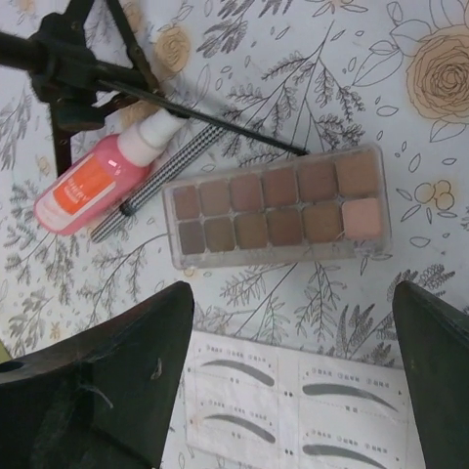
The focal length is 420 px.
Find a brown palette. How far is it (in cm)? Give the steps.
Pixel: (295, 210)
Edges: (270, 165), (284, 261)
Size in the image = √((284 - 270)² + (261 - 165)²) = 97 px
Actual size ≈ 5.2 cm
Distance from the camera = focal length · actual size / size in the image = 420 · 5.2 / 97 = 22.5 cm
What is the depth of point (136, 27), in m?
0.26
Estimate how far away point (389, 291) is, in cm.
20.6
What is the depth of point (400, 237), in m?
0.20
